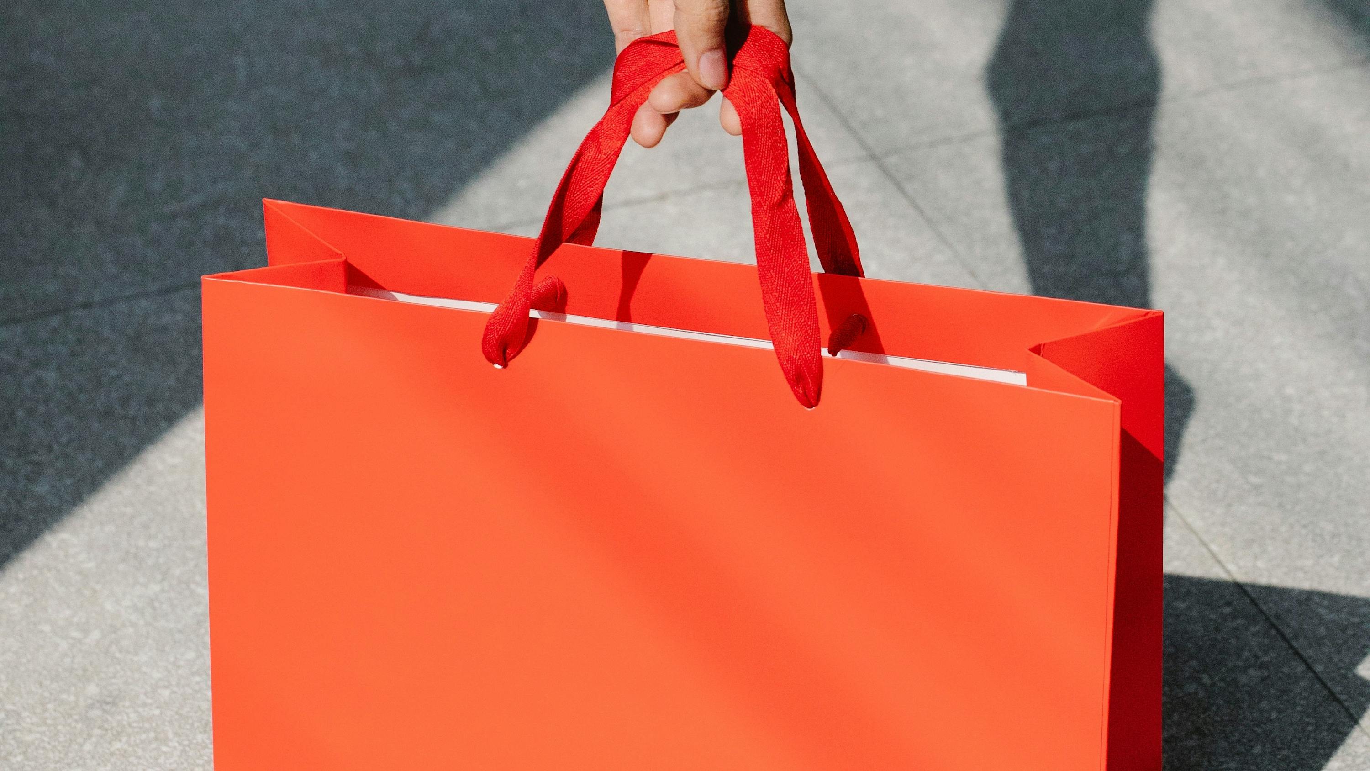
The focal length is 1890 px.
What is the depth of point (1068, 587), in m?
0.735
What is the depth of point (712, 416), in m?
0.761
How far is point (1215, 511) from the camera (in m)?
1.037
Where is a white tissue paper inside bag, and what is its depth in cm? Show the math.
Pixel: (703, 336)
Endpoints: (352, 287), (1026, 380)
Apparent span = sqrt((1026 - 352)^2 + (380 - 287)^2) = 680 px
Physical span ≈ 28.5 cm
Distance from the camera = focal length * physical span / apparent span = 1890 * 28.5 / 680 = 79.2 cm
